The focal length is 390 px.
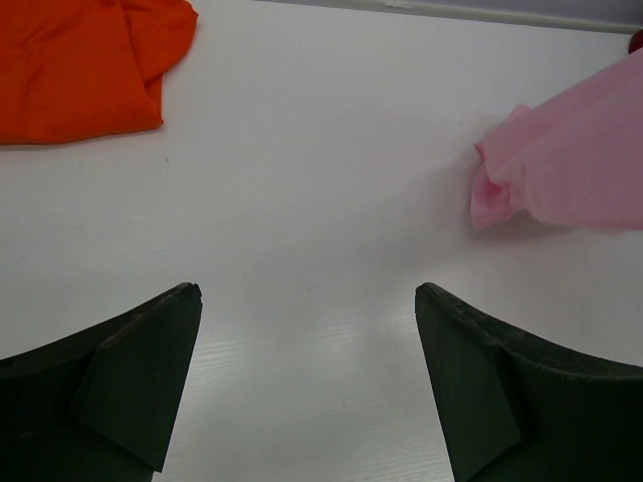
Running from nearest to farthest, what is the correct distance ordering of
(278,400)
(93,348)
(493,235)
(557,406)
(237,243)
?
(557,406) → (93,348) → (278,400) → (237,243) → (493,235)

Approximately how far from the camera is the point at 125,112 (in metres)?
0.390

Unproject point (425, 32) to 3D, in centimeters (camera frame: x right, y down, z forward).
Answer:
(14.5, -30.7, 55.9)

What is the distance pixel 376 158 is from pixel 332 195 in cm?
7.7

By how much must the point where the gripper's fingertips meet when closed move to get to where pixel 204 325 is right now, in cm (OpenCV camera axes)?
(-10.4, 5.6, 20.9)

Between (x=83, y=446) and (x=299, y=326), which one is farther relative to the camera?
(x=299, y=326)

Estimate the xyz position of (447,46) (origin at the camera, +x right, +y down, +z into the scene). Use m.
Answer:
(0.177, -0.287, 0.559)

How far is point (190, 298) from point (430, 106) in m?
0.463

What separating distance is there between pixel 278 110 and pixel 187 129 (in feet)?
0.347

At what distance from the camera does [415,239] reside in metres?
0.437

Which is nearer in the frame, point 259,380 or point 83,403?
point 83,403

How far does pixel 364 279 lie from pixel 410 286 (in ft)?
0.167

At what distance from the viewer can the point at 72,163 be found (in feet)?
1.265

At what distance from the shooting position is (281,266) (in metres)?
0.394

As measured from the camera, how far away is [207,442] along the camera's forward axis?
12.87 inches

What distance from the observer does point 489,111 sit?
20.91 inches

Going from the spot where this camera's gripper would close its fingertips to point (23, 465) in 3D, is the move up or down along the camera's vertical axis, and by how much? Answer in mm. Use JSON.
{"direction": "down", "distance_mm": 21}

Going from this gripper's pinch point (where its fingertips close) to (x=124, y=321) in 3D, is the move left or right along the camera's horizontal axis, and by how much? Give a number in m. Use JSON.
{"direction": "left", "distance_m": 0.047}

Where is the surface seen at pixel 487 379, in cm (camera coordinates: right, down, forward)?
(3.6, 2.9, 8.6)

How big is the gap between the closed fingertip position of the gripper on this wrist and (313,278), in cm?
24.7

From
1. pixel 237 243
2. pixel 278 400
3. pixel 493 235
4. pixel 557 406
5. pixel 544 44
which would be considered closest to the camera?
pixel 557 406

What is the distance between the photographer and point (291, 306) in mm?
382

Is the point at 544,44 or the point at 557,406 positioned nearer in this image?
the point at 557,406

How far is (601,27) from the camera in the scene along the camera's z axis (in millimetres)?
647

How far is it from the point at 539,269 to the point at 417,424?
9.19 inches

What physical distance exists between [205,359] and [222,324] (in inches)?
1.34

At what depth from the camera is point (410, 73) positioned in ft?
1.720
